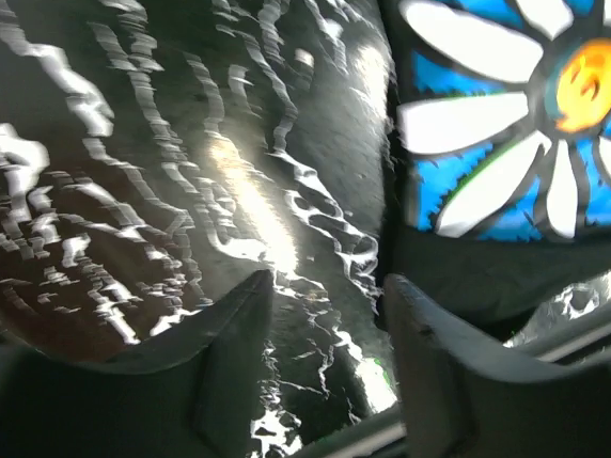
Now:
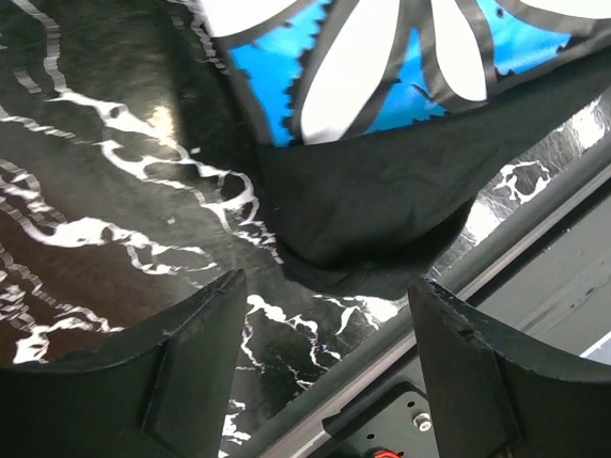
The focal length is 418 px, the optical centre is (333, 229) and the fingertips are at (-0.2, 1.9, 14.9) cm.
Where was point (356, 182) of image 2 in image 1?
[466, 269]
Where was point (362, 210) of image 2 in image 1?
[462, 290]
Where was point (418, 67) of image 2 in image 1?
[532, 202]
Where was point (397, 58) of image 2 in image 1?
[520, 192]
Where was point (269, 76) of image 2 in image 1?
[434, 184]
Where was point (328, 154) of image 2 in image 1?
[450, 245]
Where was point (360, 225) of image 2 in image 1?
[456, 301]
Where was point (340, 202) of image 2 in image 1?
[449, 280]
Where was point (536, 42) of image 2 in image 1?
out of view
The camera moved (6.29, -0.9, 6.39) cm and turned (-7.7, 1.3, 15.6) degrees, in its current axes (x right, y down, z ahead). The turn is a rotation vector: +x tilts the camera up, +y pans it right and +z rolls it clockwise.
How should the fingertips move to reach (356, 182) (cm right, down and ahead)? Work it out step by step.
Match in image 1: (466, 269)
Lens distortion: small
With the camera's turn undone = (466, 269) rotated by (7.7, -1.3, -15.6) degrees = (454, 178)
Shift in x = 454 - 356 = 98 px
Pixels from centre = 454 - 333 = 121 px
Depth = (focal length · move right - pixels from centre · move ahead) / shift = (418 · 6.29 - 121 · 6.39) / 98 = (2629.22 - 773.19) / 98 = 1856.03 / 98 = 18.9 cm
Right of the camera = (x - centre x) · depth / focal length = (356 - 333) · 18.9 / 418 = 1.0 cm
Down from the camera = (y - centre y) · depth / focal length = (182 - 229) · 18.9 / 418 = -2.1 cm
From the fingertips = (right, down, depth) - fingertips = (1.0, -2.1, 18.9) - (-0.2, 1.9, 14.9) = (1.2, -4.0, 4.0) cm
Would the fingertips close on that exact spot? no
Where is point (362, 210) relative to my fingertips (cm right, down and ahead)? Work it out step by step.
Match in image 1: (462, 290)
Lens distortion: small
With the camera's turn undone = (462, 290) rotated by (7.7, -1.3, -15.6) degrees = (455, 199)
Shift in x = 455 - 362 = 93 px
Pixels from centre = 455 - 333 = 122 px
Depth = (focal length · move right - pixels from centre · move ahead) / shift = (418 · 6.29 - 122 · 6.39) / 93 = (2629.22 - 779.58) / 93 = 1849.64 / 93 = 19.9 cm
Right of the camera = (x - centre x) · depth / focal length = (362 - 333) · 19.9 / 418 = 1.4 cm
Down from the camera = (y - centre y) · depth / focal length = (210 - 229) · 19.9 / 418 = -0.9 cm
From the fingertips = (right, down, depth) - fingertips = (1.4, -0.9, 19.9) - (-0.2, 1.9, 14.9) = (1.6, -2.8, 5.0) cm
Would the fingertips close on that exact spot? no
